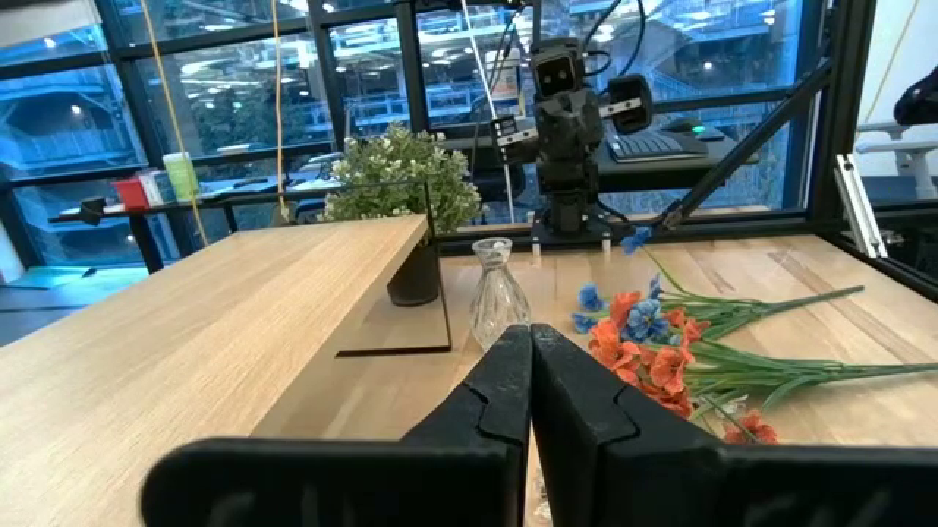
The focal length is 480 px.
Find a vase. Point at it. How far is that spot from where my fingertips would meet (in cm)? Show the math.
Where the fingertips would meet: pixel (517, 351), depth ≈ 11.0 cm
Vase: pixel (500, 302), depth ≈ 45.9 cm
Forward = object depth - fingertip depth = 45.9 - 11.0 = 34.9 cm
Right of the fingertips ≈ 1.6 cm
Down from the fingertips ≈ 1.4 cm
Straight-line distance = √(forward² + right² + down²) = √(34.9² + 1.6² + 1.4²) = 35.0 cm
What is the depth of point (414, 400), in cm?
42.9
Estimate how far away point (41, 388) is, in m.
0.215
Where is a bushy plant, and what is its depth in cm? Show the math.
Location: (399, 155)
Opposite edges: (332, 167), (471, 184)
Span in pixels = √((471 - 332)² + (184 - 167)²) = 140 px
Actual span ≈ 16.6 cm
Distance = focal length · actual span / span in pixels = 480 · 16.6 / 140 = 56.9 cm
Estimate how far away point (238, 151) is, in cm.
310.9
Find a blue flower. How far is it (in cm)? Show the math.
Location: (647, 324)
Opposite edges: (637, 303), (651, 336)
Span in pixels = √((651 - 637)² + (336 - 303)²) = 36 px
Actual span ≈ 3.0 cm
Distance = focal length · actual span / span in pixels = 480 · 3.0 / 36 = 40.0 cm
